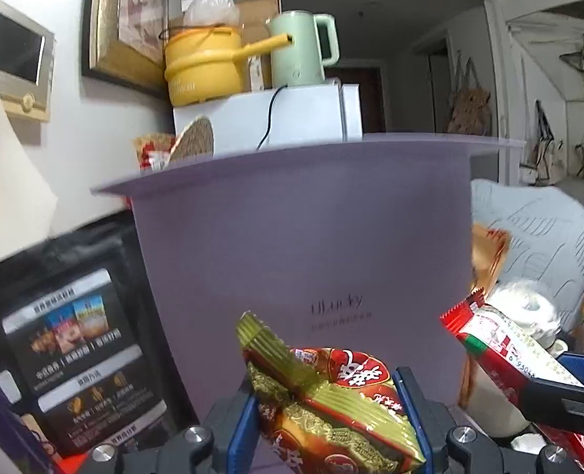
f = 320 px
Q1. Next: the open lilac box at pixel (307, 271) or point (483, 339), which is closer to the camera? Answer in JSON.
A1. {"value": "point (483, 339)"}

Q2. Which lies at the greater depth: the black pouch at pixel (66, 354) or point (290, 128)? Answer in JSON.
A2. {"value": "point (290, 128)"}

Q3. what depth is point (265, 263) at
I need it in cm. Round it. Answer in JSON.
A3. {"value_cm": 18}

